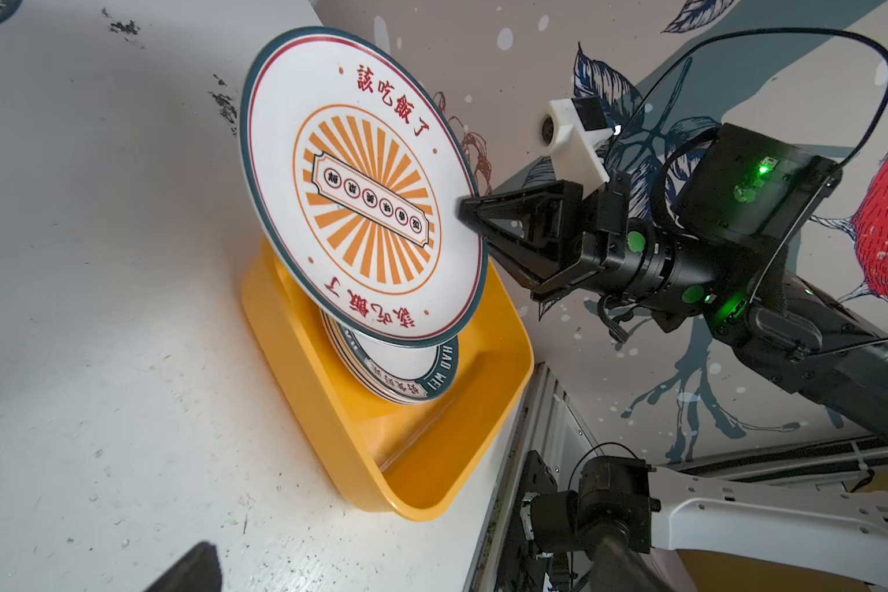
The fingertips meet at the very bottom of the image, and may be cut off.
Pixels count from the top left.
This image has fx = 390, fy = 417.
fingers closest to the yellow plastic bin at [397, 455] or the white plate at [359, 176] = white plate
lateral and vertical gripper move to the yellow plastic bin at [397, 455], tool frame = left 0.1 inches, then down 7.1 inches
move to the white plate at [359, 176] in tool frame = left 0.9 inches, then up 2.5 inches, then forward 7.2 inches
